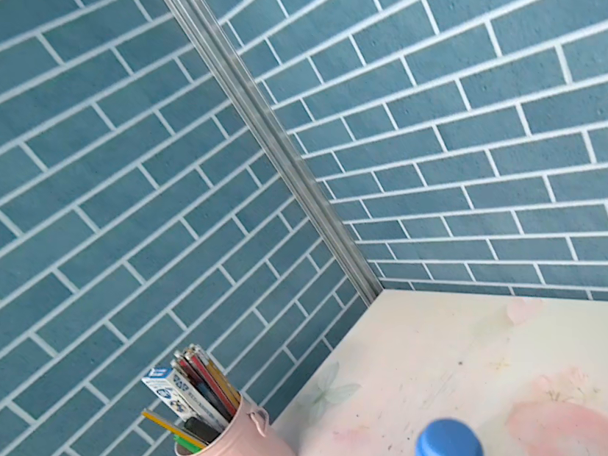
### Depth of the spot at x=188, y=434 from the viewer? Give it in metres. Format: JSON
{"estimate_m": 0.586}

### Can you tell how far the spot at x=456, y=208 is from the camera? Give it in metres. Format: JSON
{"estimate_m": 0.651}

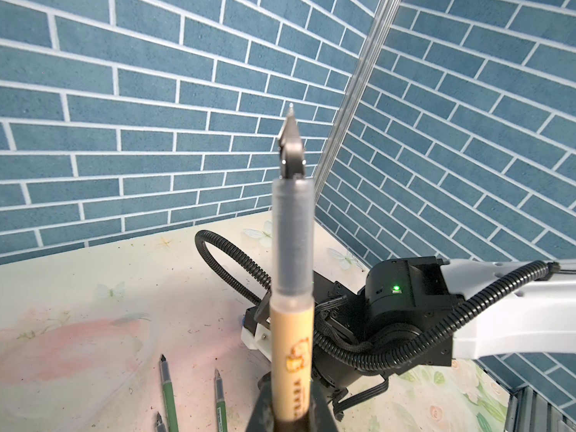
### Depth of the spot at x=545, y=198 from the viewer? Give it in metres. Format: JSON
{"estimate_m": 0.507}

### Can you tell how far the spot at x=541, y=90 is from the camera? Give it in metres. Format: JSON
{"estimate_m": 0.497}

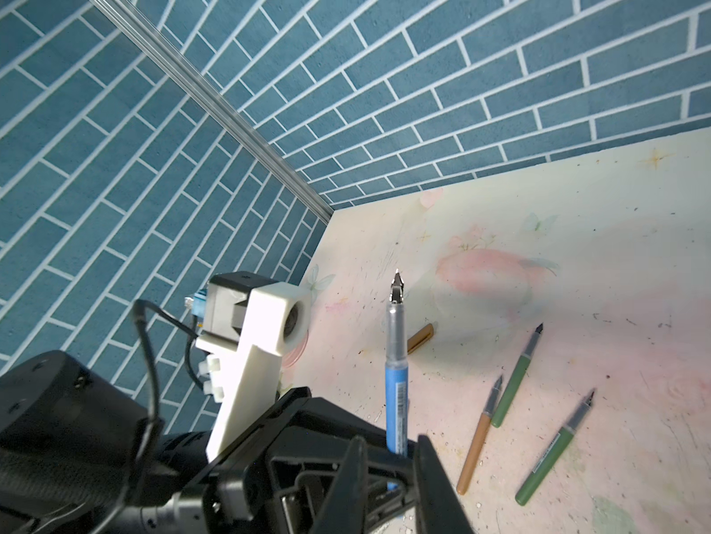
### Depth of the spot at x=480, y=310 from the viewer? Give it in metres. Format: JSON
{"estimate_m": 0.397}

### Can you tell how far the spot at x=360, y=68 is from the camera? Give it in metres. Format: JSON
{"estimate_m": 0.476}

